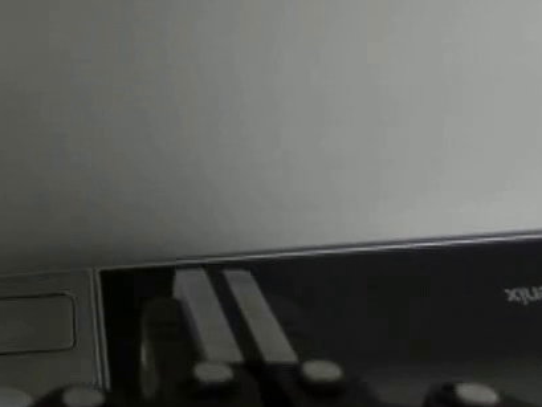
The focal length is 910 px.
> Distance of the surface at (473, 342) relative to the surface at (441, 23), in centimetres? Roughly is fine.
13
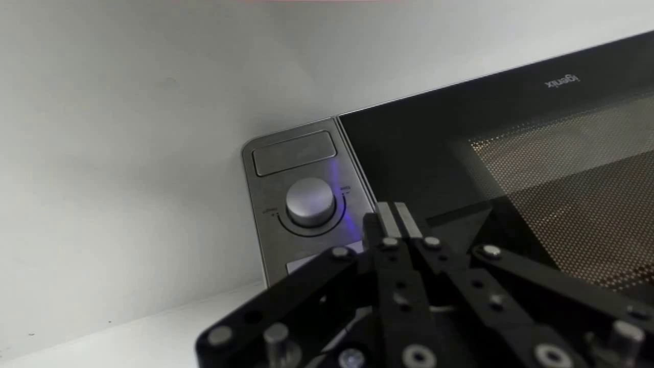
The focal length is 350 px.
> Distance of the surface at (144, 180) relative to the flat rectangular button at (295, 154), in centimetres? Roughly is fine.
13
